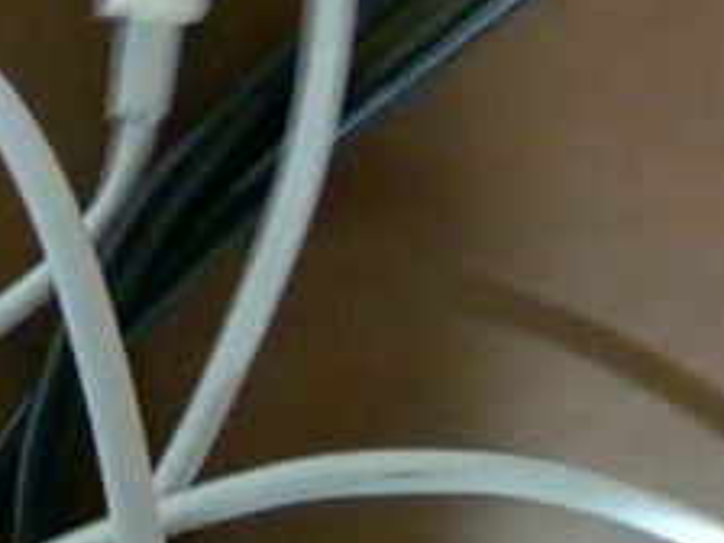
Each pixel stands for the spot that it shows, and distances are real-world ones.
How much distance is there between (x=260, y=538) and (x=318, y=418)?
1.2 centimetres

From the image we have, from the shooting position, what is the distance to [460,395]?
0.10m

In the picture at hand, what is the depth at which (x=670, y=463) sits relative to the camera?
0.10m

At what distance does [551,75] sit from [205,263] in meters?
0.03

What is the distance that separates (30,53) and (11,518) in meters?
0.04

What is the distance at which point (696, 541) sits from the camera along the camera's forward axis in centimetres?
9.5

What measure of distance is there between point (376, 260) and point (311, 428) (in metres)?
0.02

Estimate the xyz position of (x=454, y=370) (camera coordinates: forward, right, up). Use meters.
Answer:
(0.095, 0.007, -0.009)

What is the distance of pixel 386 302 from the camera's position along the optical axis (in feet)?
0.31

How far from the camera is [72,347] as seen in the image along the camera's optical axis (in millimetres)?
87

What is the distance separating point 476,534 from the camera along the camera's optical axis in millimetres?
97

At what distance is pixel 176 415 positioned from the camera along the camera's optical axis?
93 mm

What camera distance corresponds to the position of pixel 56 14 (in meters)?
0.09

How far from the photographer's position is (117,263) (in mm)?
87

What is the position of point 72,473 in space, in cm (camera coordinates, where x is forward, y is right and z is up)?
(9.0, -2.6, -1.8)

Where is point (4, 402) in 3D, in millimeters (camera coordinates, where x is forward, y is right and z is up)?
(92, -33, -12)
